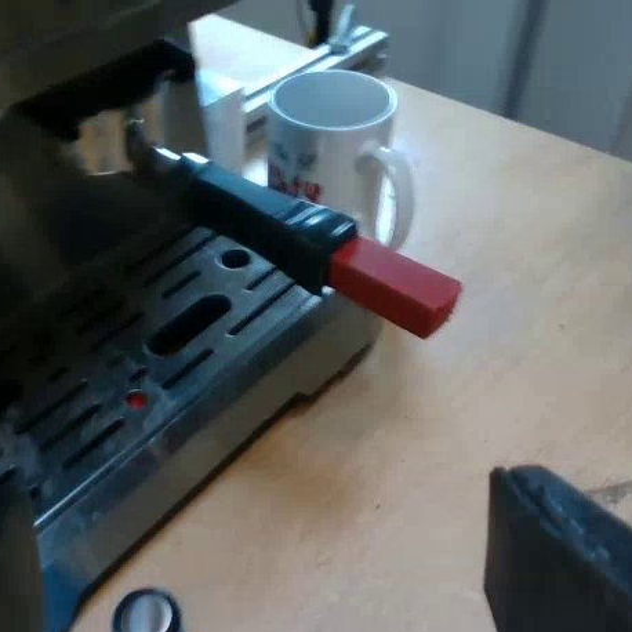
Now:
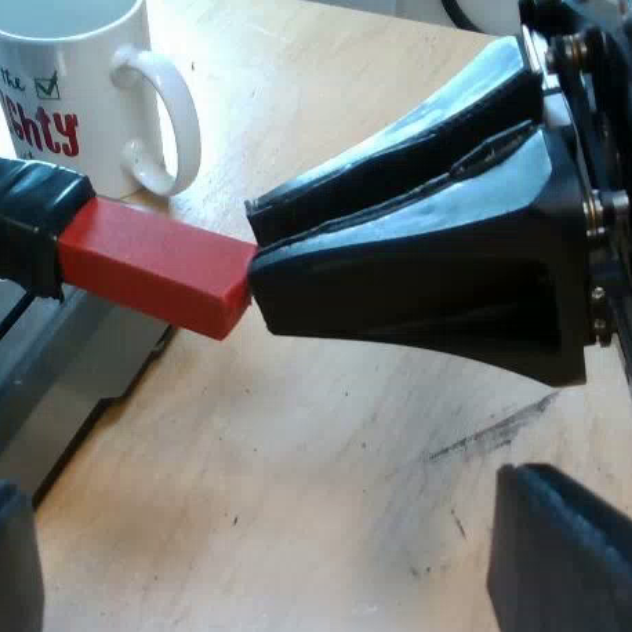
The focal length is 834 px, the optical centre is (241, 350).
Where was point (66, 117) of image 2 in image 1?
[313, 186]
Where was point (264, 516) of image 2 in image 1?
[401, 509]
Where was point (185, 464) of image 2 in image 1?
[348, 458]
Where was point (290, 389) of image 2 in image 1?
[442, 424]
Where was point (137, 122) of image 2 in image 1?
[364, 199]
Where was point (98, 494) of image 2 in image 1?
[279, 463]
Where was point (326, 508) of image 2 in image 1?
[451, 516]
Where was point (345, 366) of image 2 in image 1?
[491, 417]
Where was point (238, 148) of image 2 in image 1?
[439, 233]
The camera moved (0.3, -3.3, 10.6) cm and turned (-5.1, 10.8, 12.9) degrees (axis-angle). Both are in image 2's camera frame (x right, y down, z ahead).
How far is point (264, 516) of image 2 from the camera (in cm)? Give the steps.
Same point in image 1: (401, 509)
Lens distortion: small
Corrected for the turn = (401, 509) rotated by (5.1, -10.8, -12.9) degrees = (264, 410)
Parallax in y = 410 - 516 = -106 px
Pixels from centre = 410 - 350 = 60 px
Depth = (focal length * move down - pixels from centre * move ahead) / parallax = (834 * (-3.3) - 60 * 10.6) / (-106) = (-2752.2 - 636) / (-106) = -3388.2 / (-106) = 32.0 cm
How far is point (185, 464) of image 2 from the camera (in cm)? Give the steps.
Same point in image 1: (348, 458)
Lens distortion: small
Corrected for the turn = (348, 458) rotated by (5.1, -10.8, -12.9) degrees = (204, 374)
Parallax in y = 374 - 464 = -90 px
Pixels from centre = 374 - 350 = 24 px
Depth = (focal length * move down - pixels from centre * move ahead) / parallax = (834 * (-3.3) - 24 * 10.6) / (-90) = (-2752.2 - 254.4) / (-90) = -3006.6 / (-90) = 33.4 cm
